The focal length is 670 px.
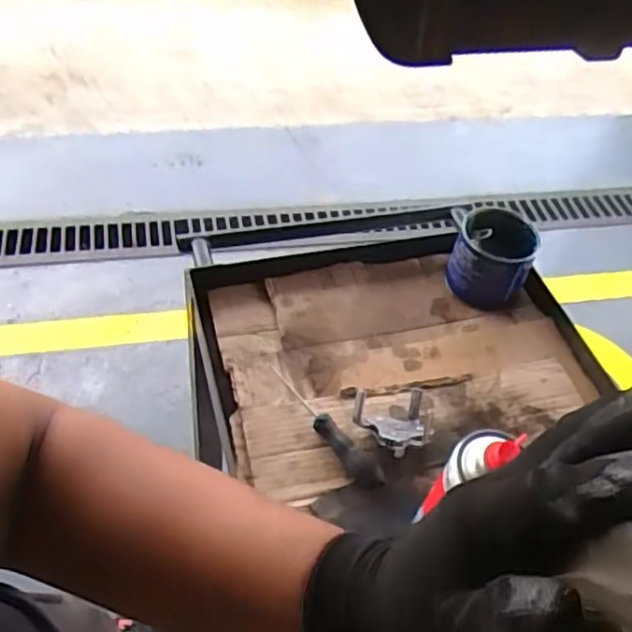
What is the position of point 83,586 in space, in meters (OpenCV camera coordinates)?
(-0.128, 0.149, 0.370)

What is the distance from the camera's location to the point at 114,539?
1.149ft

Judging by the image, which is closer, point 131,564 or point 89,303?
point 131,564

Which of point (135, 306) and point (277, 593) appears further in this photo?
point (135, 306)

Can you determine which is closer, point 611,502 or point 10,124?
point 611,502

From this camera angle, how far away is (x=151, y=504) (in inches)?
13.76

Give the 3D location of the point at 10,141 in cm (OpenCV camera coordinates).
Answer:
(-115.2, -65.8, 253.5)

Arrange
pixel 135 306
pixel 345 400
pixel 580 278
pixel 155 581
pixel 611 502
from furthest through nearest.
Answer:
1. pixel 580 278
2. pixel 135 306
3. pixel 345 400
4. pixel 155 581
5. pixel 611 502

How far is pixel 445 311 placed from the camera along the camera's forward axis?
88.6 centimetres

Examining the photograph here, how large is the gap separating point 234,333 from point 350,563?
550 mm

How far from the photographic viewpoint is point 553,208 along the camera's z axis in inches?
92.31

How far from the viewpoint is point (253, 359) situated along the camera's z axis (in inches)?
31.83

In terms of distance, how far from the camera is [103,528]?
35.2cm

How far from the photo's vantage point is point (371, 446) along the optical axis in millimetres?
730

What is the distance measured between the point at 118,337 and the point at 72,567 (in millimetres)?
1617

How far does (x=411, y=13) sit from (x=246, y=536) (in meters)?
0.293

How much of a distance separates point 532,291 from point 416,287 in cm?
15.8

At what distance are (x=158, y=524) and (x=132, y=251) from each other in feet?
6.124

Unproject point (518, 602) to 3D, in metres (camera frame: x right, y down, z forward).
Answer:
(0.061, 0.086, 0.203)

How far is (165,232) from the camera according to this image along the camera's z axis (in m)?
2.221

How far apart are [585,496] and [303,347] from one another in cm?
62.5

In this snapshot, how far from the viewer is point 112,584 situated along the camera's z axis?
0.358 metres

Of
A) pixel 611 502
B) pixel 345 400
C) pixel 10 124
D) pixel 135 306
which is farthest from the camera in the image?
pixel 10 124
